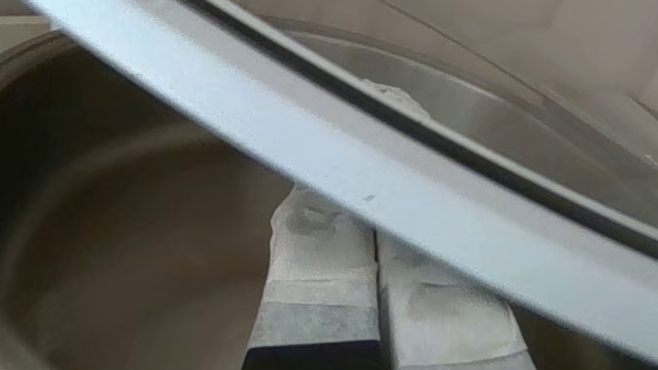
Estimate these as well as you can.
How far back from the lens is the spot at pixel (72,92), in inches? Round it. Approx. 11 inches.
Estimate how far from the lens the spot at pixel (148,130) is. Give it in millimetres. Approx. 335 millimetres.
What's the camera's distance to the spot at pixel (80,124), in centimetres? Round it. Approx. 30 centimetres.
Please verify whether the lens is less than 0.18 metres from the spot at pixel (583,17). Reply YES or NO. NO.
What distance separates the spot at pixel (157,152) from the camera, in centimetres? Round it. Approx. 34 centimetres.
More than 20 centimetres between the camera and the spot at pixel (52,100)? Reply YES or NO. YES.
